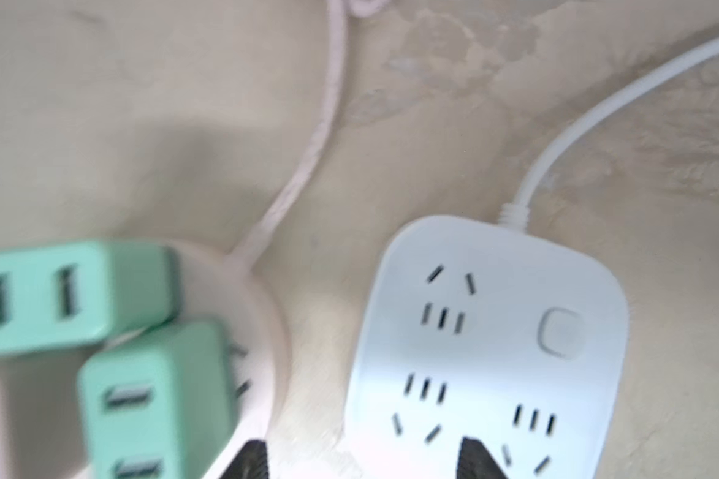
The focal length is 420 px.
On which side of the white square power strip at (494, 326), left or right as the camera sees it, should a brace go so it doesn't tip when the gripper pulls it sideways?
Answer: left
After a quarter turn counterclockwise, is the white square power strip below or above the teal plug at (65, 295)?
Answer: above
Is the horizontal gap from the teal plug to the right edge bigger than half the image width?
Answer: yes
